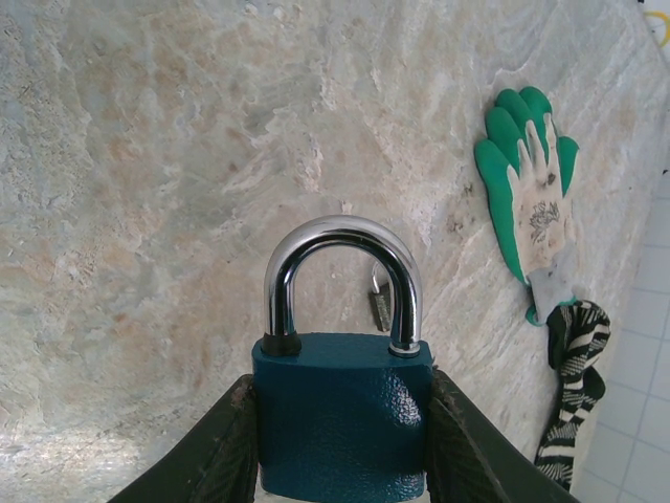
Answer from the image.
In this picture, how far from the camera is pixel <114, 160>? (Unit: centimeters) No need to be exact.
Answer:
19 centimeters.
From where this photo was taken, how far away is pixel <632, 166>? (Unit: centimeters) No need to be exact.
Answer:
51 centimeters.
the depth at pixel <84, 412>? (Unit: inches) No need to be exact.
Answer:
8 inches.
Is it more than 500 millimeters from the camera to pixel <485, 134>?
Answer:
No.
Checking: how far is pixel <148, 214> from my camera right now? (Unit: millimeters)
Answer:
198 millimeters.
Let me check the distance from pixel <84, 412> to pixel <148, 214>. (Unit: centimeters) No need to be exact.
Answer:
10 centimeters.
